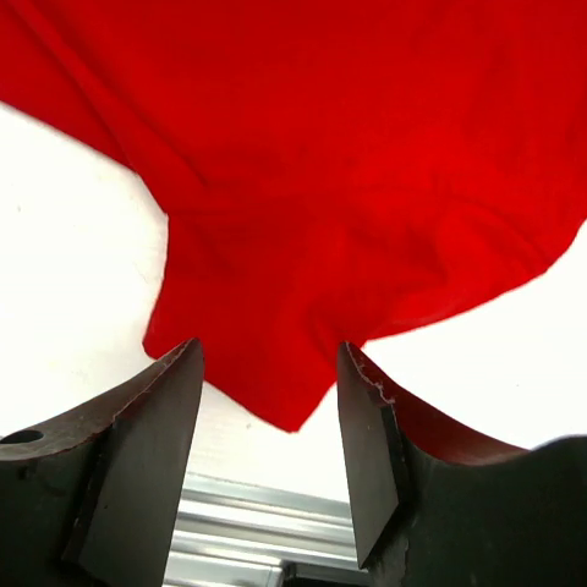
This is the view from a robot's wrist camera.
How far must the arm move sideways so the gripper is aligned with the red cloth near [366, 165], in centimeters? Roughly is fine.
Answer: Taken left-right from the claw, the red cloth near [366, 165] is located 4 cm right.
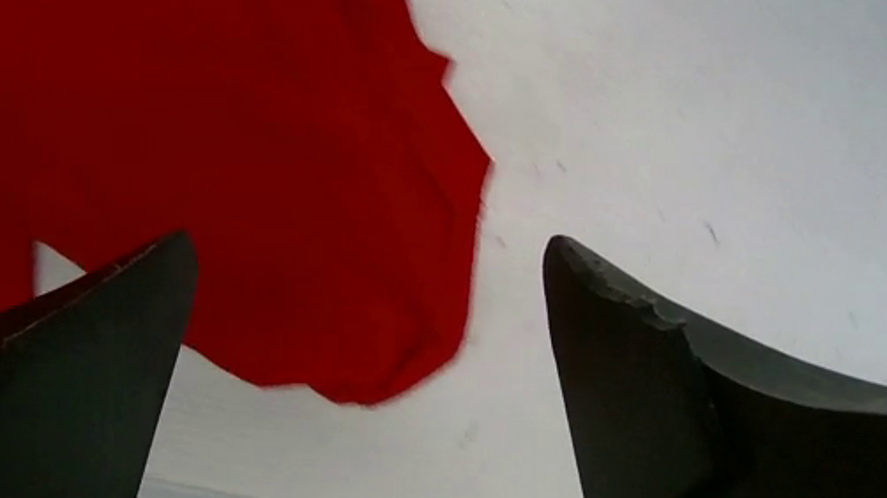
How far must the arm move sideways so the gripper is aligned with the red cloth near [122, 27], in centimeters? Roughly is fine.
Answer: Taken left-right from the claw, the red cloth near [122, 27] is located 9 cm left.
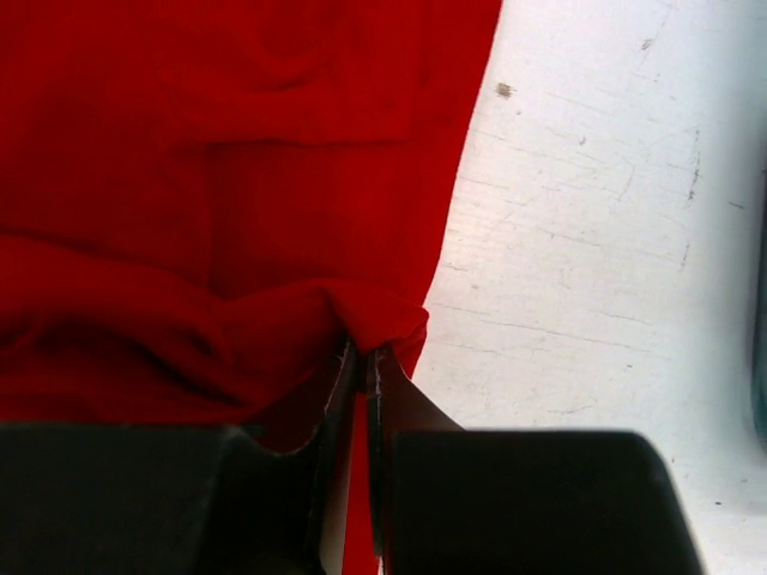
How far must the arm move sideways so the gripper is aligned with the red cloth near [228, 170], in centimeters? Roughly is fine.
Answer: Taken left-right from the claw, the red cloth near [228, 170] is located 5 cm left.
